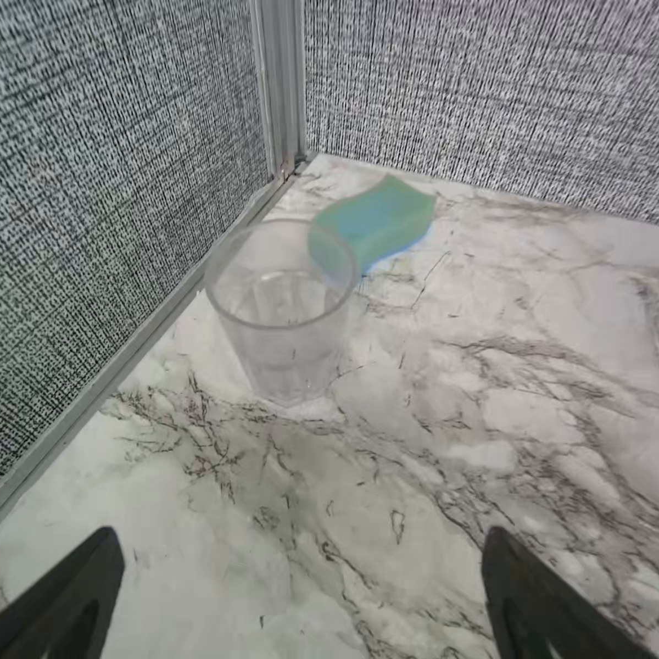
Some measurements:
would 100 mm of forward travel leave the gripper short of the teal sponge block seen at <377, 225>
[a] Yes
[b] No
[a] Yes
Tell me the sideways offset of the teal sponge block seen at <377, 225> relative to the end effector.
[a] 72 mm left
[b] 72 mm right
[b] 72 mm right
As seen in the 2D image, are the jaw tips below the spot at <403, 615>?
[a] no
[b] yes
[a] no
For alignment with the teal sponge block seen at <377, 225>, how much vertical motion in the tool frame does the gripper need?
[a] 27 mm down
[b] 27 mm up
[b] 27 mm up
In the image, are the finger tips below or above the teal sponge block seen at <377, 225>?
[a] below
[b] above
[a] below
